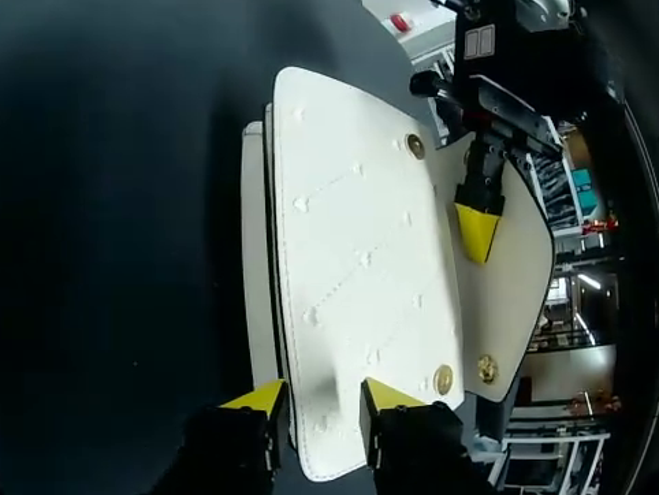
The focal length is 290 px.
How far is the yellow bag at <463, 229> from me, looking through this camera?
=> I can't spot any yellow bag.
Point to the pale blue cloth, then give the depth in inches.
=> There isn't a pale blue cloth in this view.
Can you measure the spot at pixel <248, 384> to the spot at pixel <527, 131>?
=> Around 8.9 inches, point to point.
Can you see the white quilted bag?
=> yes
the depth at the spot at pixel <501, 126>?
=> 5.6 inches.
